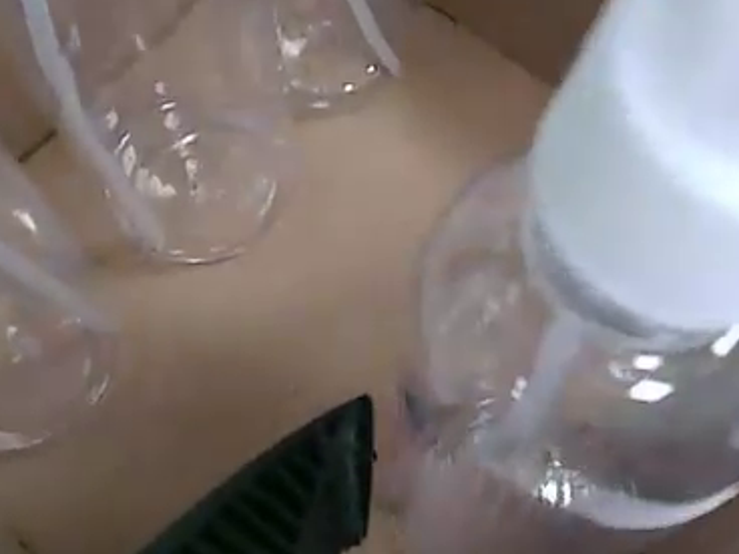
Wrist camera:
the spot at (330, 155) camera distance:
0.210 m
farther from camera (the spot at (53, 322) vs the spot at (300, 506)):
The spot at (53, 322)
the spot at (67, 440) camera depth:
0.181 m
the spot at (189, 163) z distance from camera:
0.203 m
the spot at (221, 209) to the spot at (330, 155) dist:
0.029 m
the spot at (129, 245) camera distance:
0.200 m
